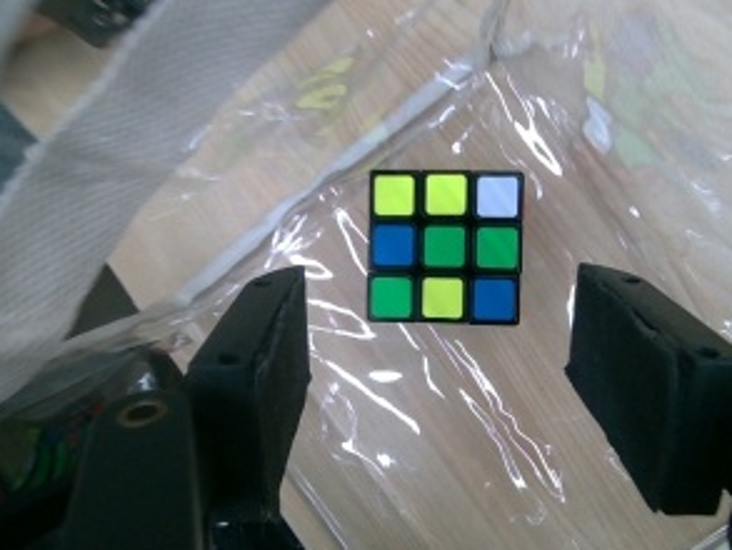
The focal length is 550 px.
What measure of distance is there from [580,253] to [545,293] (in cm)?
2.4

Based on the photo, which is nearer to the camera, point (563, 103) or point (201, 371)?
point (201, 371)

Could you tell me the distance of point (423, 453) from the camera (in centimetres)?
26.0

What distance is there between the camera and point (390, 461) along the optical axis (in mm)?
263

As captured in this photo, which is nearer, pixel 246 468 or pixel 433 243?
pixel 246 468

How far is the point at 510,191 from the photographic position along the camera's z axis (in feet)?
0.63

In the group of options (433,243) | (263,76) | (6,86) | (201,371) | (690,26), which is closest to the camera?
(201,371)

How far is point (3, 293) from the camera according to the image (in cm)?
11.1

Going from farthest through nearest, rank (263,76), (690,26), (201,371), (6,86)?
(6,86) > (263,76) > (690,26) > (201,371)

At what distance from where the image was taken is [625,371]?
8.4 cm

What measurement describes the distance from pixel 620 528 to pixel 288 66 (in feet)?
0.88

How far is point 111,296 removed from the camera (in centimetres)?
28.9

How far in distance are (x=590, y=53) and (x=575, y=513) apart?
21.0cm

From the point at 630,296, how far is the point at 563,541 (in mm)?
207

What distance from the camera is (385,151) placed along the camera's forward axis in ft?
0.85

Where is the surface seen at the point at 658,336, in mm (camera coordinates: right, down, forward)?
(42, 9, 76)

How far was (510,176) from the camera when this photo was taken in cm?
19.1

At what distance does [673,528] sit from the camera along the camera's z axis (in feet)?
0.78

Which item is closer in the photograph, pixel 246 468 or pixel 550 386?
pixel 246 468

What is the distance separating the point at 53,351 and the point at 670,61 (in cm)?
25.6

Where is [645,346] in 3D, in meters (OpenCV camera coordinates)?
(0.041, 0.010, 0.078)

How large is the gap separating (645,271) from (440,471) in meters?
0.13

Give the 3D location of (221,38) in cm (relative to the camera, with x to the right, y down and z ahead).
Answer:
(-3.0, -5.0, 11.4)
